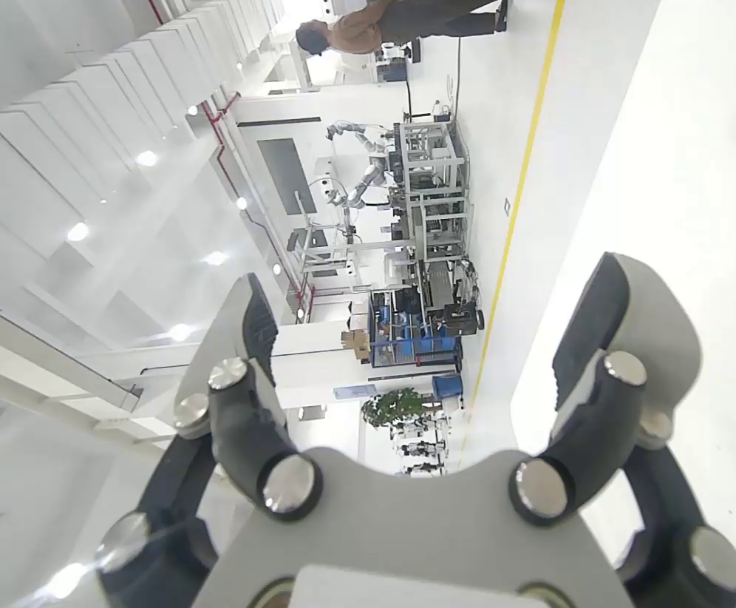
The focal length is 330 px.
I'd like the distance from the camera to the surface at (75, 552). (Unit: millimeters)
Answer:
It's 4206 mm away.
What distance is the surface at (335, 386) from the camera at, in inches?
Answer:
Close to 239 in.
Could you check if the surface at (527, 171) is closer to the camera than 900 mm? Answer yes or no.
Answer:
no
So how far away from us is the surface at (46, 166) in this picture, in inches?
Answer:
The surface at (46, 166) sits about 109 in away.
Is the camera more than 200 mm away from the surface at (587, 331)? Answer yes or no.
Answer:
no
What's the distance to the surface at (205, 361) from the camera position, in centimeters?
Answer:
It's about 10 cm away.
